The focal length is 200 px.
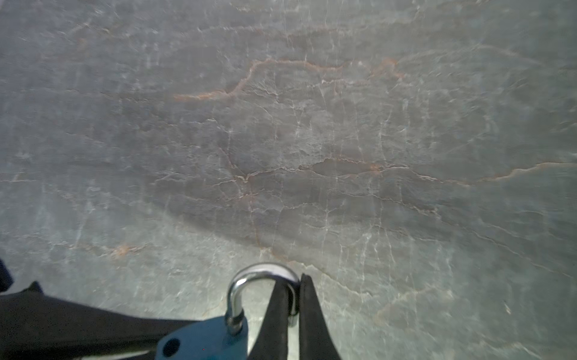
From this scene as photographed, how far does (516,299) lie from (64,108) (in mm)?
513

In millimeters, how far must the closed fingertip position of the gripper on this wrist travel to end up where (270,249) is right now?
96

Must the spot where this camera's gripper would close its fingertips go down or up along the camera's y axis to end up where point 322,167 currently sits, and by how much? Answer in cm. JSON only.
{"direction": "up", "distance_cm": 5.5}

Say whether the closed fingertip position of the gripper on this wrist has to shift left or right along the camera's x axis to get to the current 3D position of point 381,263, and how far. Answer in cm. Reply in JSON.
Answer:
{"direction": "right", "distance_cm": 7.6}

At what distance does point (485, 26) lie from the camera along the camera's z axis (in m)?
0.189

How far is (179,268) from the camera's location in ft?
0.655

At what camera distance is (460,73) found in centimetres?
18.5

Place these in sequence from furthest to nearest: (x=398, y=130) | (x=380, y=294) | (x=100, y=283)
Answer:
(x=100, y=283) → (x=398, y=130) → (x=380, y=294)

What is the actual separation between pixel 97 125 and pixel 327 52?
0.958ft

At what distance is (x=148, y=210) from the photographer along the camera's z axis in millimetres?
218

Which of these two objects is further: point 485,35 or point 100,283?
point 100,283

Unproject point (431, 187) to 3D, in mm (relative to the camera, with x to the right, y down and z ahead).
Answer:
(119, 12, 172)

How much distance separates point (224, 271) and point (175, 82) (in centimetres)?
21.0

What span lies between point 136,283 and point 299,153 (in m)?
0.207

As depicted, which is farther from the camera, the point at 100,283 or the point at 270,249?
the point at 100,283

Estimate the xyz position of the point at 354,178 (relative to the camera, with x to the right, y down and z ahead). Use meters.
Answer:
(0.057, 0.005, 0.185)

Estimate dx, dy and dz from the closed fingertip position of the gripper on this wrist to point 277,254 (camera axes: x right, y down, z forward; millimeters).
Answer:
(-12, 20, 91)

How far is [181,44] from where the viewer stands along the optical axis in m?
0.253

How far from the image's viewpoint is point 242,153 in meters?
0.210

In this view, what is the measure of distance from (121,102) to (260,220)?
0.230m

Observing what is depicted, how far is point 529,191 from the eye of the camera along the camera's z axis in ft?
0.523

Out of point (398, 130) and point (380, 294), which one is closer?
point (380, 294)

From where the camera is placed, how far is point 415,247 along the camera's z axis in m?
0.167

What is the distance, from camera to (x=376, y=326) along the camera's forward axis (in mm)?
161

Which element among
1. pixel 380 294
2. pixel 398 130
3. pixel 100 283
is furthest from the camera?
pixel 100 283

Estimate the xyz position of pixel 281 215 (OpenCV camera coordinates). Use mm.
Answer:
(-10, 38, 191)

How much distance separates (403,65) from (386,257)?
6.65 inches
